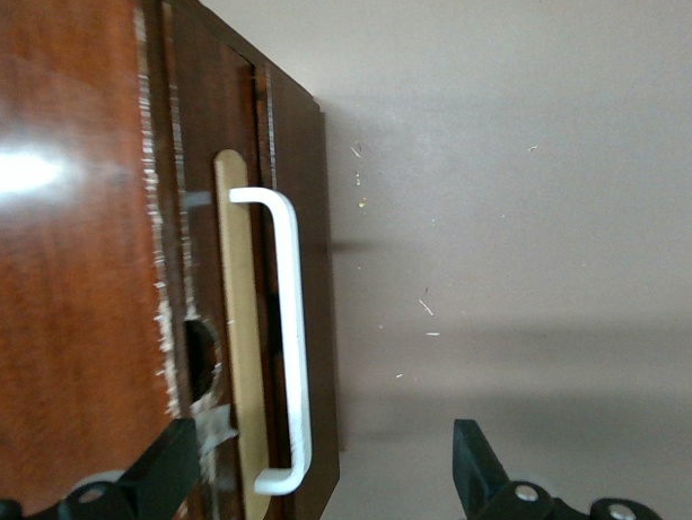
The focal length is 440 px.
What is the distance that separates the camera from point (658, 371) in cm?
32.3

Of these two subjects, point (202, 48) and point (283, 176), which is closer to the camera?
point (202, 48)

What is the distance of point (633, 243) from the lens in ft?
1.049

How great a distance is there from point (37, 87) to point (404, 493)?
388mm

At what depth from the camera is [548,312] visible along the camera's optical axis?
1.115 feet

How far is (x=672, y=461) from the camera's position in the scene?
0.326 meters

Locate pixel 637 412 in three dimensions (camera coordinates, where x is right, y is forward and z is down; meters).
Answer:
(0.225, 0.329, 0.117)

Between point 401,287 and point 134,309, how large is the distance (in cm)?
22.8

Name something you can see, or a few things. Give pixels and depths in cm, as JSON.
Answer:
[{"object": "handle", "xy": [287, 328], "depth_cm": 22.0}]

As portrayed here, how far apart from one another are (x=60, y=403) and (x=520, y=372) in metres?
0.312

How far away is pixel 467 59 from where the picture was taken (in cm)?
33.9

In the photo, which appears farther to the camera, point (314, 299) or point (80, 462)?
point (314, 299)

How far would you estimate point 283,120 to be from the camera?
27.9cm

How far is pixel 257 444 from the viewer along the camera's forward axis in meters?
0.228

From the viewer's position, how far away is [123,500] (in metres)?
0.104

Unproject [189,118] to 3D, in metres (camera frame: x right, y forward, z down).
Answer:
(-0.070, 0.196, -0.063)

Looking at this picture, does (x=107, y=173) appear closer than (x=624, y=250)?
Yes

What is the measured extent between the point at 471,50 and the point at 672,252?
21.3 cm
